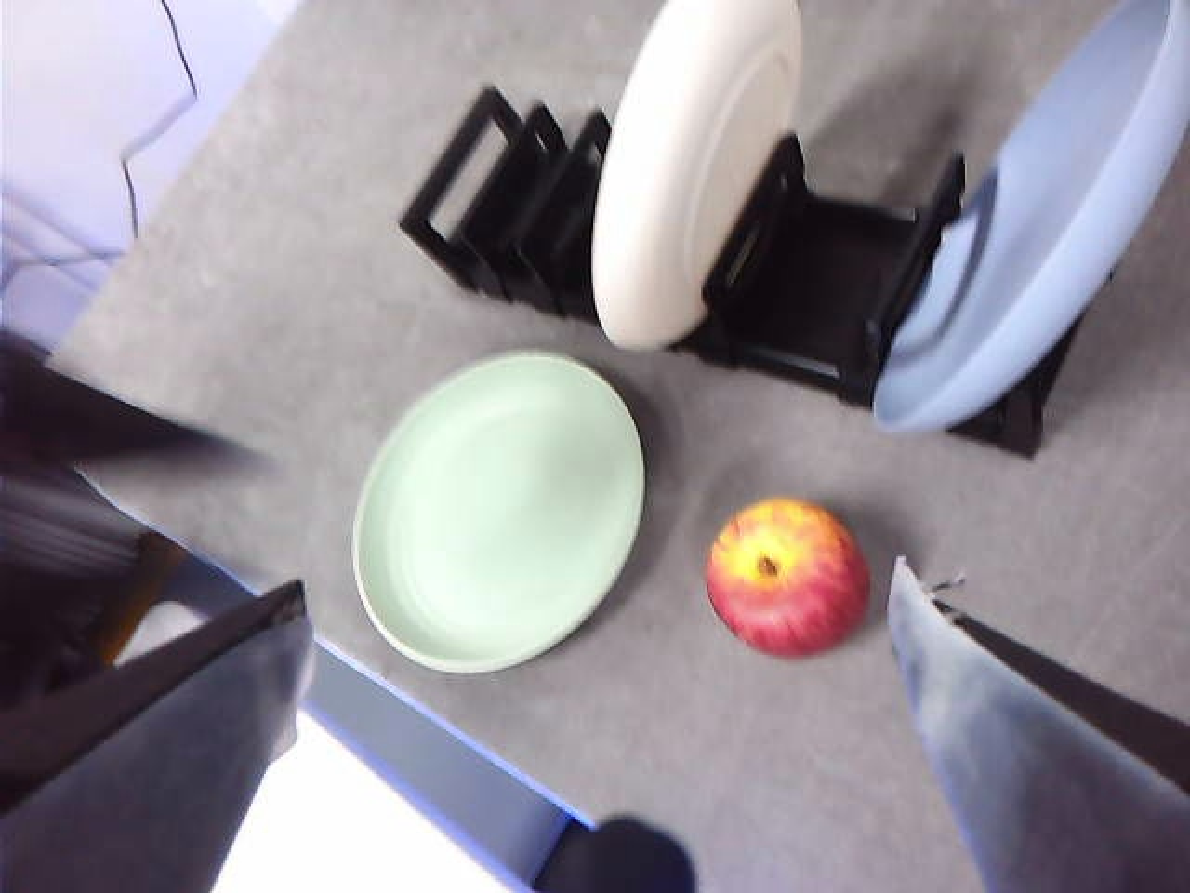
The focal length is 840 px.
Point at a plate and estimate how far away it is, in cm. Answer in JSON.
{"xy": [497, 516], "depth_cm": 52.4}
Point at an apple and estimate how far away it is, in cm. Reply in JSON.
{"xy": [787, 568], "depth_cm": 37.0}
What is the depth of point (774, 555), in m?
0.37
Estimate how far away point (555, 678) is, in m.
0.47
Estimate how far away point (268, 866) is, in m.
0.50
